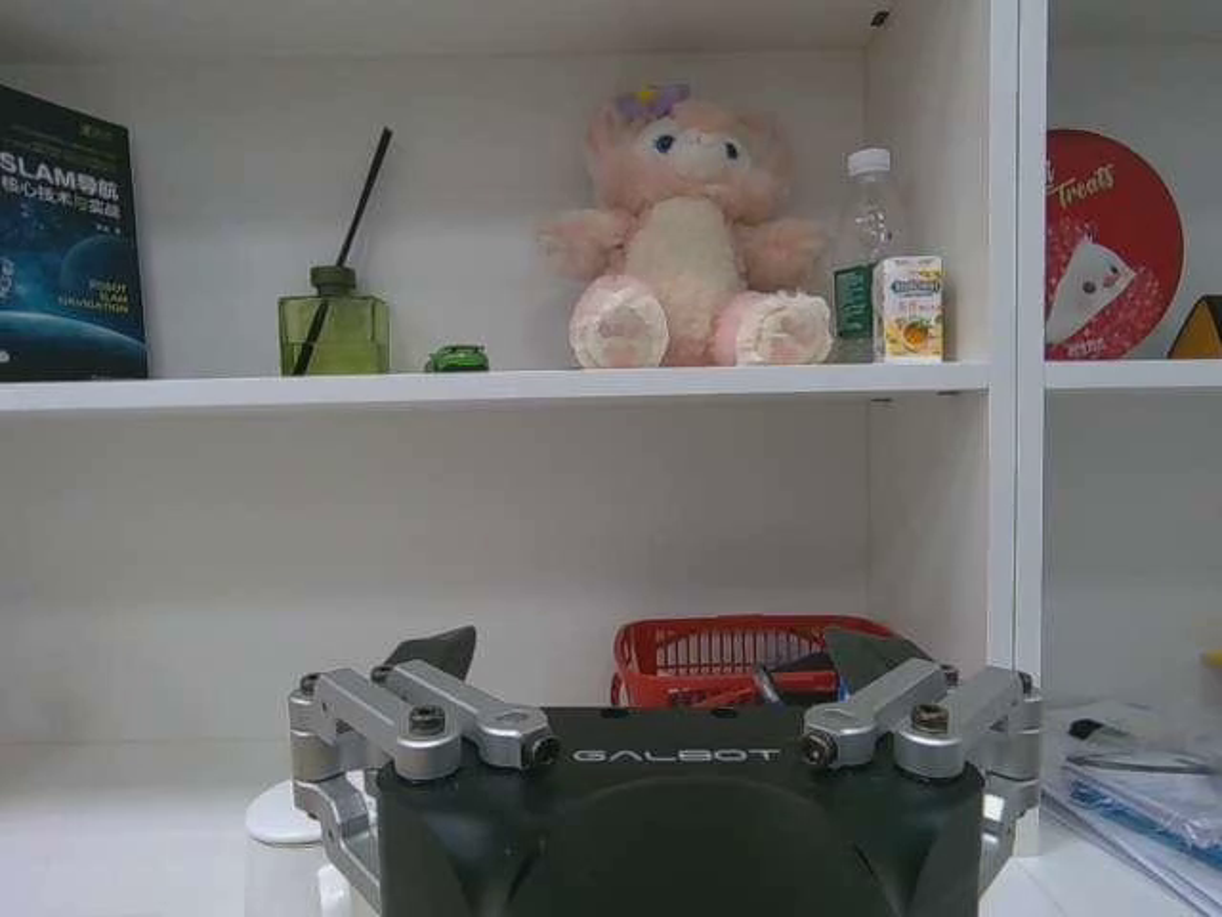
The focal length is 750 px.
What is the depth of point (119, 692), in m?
0.745
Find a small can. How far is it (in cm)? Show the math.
Pixel: (905, 285)
Endpoints: (875, 309), (942, 309)
Size in pixels = 942 - 875 = 67 px
Actual size: about 4.6 cm
Depth = focal length * actual size / size in pixels = 750 * 4.6 / 67 = 51.5 cm
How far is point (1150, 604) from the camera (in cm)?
75.2
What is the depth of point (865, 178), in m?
0.596
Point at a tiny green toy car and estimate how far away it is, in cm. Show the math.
Pixel: (455, 358)
Endpoints: (430, 358), (485, 358)
Size in pixels = 485 - 430 = 55 px
Actual size: about 3.9 cm
Depth = focal length * actual size / size in pixels = 750 * 3.9 / 55 = 53.2 cm
